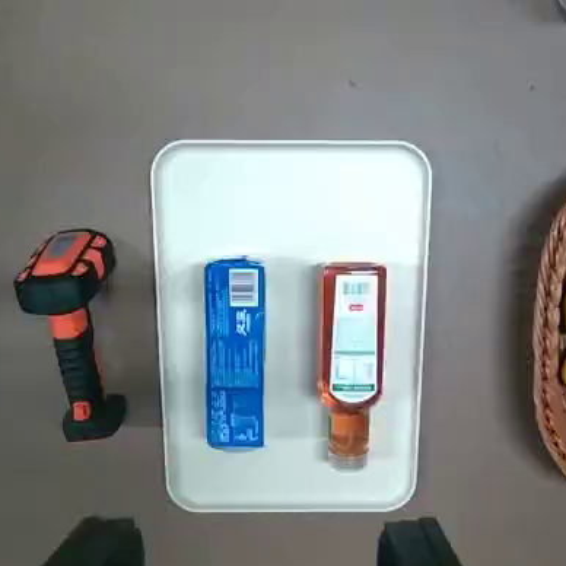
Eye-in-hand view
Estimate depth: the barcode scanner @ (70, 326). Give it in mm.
The depth is 488 mm.
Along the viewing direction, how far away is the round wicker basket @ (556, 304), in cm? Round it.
51 cm or so.
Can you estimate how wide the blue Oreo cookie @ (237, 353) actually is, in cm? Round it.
I'd put it at 5 cm.
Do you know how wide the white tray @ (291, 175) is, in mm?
269 mm or so.
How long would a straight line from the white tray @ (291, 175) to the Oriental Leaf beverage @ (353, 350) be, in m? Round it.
It comes to 0.18 m.
